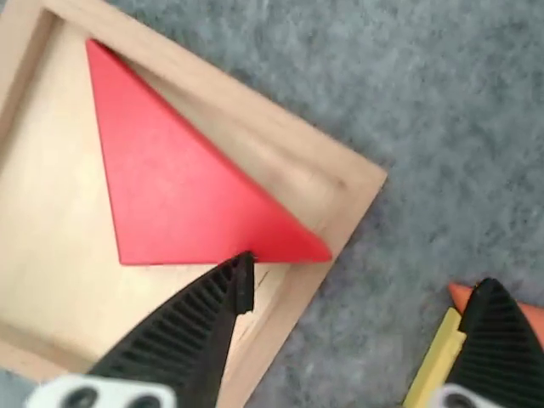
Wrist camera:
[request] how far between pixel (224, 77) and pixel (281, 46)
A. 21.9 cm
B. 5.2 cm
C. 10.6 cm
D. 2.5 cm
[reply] D.
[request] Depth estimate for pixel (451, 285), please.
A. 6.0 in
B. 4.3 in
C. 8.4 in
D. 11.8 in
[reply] A.
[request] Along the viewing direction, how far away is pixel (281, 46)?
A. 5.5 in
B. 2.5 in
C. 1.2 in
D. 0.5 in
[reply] A.
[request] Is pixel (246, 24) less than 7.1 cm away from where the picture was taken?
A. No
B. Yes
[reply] A.
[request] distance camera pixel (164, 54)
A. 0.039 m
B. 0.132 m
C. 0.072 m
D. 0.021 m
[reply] B.
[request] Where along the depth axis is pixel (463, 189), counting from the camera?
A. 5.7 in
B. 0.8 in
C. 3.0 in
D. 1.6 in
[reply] A.
